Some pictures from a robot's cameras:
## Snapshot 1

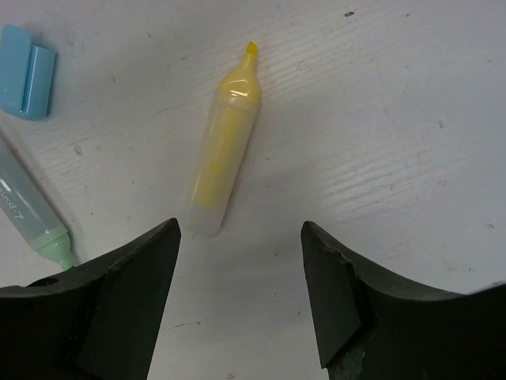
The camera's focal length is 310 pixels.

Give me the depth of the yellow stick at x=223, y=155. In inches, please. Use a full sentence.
The yellow stick at x=223, y=155 is at a depth of 6.3 inches.
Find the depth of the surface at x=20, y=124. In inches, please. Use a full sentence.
The surface at x=20, y=124 is at a depth of 7.0 inches.
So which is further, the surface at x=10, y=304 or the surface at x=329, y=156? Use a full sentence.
Of the surface at x=10, y=304 and the surface at x=329, y=156, the more remote from the camera is the surface at x=329, y=156.
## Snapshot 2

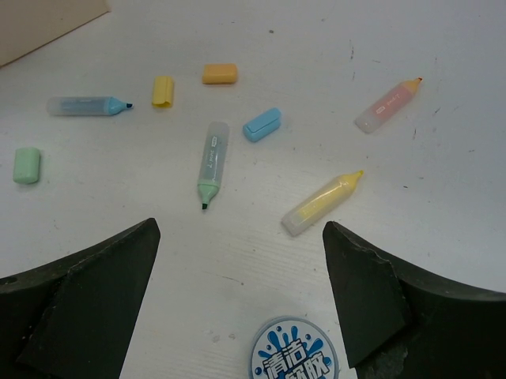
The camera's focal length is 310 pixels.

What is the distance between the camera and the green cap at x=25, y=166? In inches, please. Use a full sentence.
The camera is separated from the green cap at x=25, y=166 by 13.3 inches.
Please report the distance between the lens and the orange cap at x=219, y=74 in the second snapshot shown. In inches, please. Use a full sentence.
The photo places the orange cap at x=219, y=74 in the second snapshot shown at a depth of 14.7 inches.
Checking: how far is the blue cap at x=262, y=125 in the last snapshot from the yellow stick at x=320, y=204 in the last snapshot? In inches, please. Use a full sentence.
Between the blue cap at x=262, y=125 in the last snapshot and the yellow stick at x=320, y=204 in the last snapshot, the distance is 4.3 inches.
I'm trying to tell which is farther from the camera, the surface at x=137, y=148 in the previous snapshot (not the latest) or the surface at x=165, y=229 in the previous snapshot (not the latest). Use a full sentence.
As for the surface at x=137, y=148 in the previous snapshot (not the latest) and the surface at x=165, y=229 in the previous snapshot (not the latest), the farther away is the surface at x=137, y=148 in the previous snapshot (not the latest).
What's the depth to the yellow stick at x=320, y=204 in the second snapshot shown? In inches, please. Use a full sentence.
The camera is separated from the yellow stick at x=320, y=204 in the second snapshot shown by 12.5 inches.
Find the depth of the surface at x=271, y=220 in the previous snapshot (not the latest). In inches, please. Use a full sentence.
From where the picture was taken, the surface at x=271, y=220 in the previous snapshot (not the latest) is about 7.2 inches away.
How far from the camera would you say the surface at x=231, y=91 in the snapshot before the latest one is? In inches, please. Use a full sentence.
The surface at x=231, y=91 in the snapshot before the latest one lies at roughly 6.0 inches from the camera.
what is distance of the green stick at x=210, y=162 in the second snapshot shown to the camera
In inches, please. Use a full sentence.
The camera sees the green stick at x=210, y=162 in the second snapshot shown at a depth of 13.3 inches.
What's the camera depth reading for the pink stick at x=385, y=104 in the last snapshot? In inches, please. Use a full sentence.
The pink stick at x=385, y=104 in the last snapshot is at a depth of 14.1 inches.
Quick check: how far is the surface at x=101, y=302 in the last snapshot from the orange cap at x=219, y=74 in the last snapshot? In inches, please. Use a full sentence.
A straight line from the surface at x=101, y=302 in the last snapshot to the orange cap at x=219, y=74 in the last snapshot would be 13.0 inches long.
